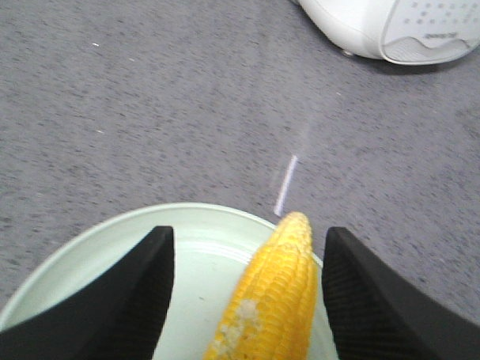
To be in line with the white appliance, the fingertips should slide 0.14 m to the right.
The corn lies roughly 0.07 m from the fingertips.
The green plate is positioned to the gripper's left.
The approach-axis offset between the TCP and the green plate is 0.11 m.
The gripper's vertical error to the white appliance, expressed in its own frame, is 0.06 m up.
